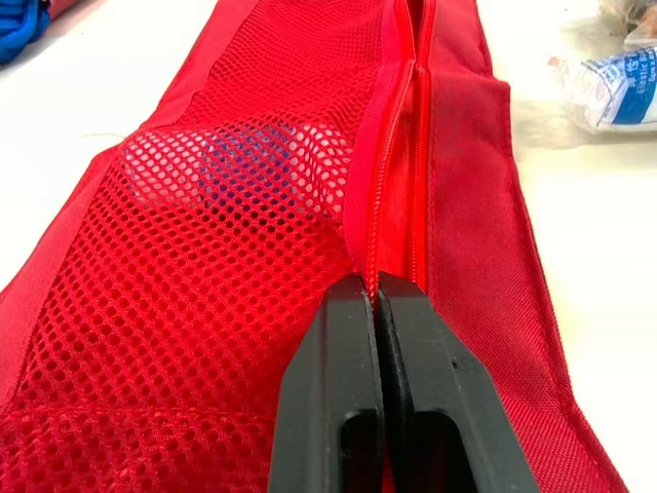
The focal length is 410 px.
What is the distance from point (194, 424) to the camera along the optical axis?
9.1 centimetres

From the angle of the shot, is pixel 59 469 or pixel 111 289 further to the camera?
pixel 111 289

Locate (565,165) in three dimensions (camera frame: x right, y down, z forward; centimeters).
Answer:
(8.4, -2.9, 14.4)

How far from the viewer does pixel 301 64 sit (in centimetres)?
17.1

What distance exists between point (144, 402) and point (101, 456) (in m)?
0.014

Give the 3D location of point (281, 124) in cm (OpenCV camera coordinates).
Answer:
(-1.6, -4.1, 13.6)

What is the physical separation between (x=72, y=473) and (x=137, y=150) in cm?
10.3

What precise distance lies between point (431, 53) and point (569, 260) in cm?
10.3

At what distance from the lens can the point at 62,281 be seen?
0.118 metres

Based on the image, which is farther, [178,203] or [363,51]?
[363,51]

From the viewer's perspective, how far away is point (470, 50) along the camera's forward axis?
0.605 ft

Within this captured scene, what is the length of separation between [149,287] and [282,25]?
150 millimetres

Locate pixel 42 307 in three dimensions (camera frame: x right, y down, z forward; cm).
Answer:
(-8.1, 1.7, 11.3)

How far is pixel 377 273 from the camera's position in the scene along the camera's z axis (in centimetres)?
9.0

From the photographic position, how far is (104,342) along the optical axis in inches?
4.06

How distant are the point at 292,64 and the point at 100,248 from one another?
4.23 inches

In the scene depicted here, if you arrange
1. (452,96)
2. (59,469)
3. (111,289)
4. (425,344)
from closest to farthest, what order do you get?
1. (425,344)
2. (59,469)
3. (111,289)
4. (452,96)

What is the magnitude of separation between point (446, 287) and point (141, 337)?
0.269ft

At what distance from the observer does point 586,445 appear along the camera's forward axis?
0.090m

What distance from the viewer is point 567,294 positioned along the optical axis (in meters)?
0.113

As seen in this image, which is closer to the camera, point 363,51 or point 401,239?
point 401,239

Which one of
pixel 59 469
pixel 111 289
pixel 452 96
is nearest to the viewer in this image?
pixel 59 469

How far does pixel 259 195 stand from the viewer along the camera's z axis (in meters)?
0.125
